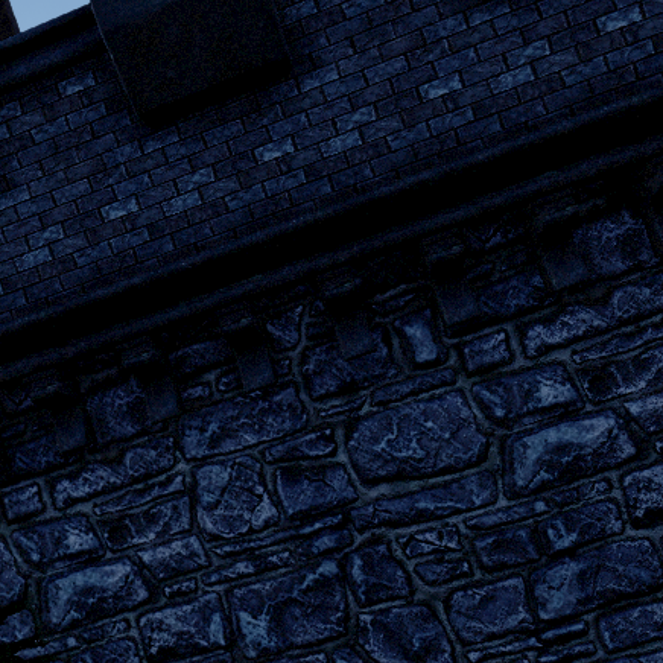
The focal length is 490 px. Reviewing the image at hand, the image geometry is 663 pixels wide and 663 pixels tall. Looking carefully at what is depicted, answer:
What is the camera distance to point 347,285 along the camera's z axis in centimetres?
444

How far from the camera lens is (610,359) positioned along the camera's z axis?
15.8 feet

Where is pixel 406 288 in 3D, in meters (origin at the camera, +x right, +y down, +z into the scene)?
(0.70, -0.42, 4.80)

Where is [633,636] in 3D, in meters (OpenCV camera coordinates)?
(2.84, 2.90, 4.88)

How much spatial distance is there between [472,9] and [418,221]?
1.79 metres

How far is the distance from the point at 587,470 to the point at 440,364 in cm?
170

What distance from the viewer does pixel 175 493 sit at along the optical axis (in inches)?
191

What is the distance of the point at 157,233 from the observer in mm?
4291

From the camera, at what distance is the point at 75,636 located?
192 inches

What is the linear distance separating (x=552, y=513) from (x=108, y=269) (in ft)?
15.7

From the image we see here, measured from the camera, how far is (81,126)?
4272mm

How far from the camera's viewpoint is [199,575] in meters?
4.86

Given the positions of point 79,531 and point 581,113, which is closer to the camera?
point 581,113

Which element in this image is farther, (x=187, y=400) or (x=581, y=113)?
(x=187, y=400)

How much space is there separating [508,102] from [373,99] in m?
1.13

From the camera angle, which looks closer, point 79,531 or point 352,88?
point 352,88

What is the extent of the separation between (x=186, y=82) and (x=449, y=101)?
2.22 metres

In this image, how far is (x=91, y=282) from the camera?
169 inches

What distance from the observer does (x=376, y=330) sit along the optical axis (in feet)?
15.8

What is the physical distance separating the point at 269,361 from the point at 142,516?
6.98ft

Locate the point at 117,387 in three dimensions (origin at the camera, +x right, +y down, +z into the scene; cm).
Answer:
(-222, 57, 482)
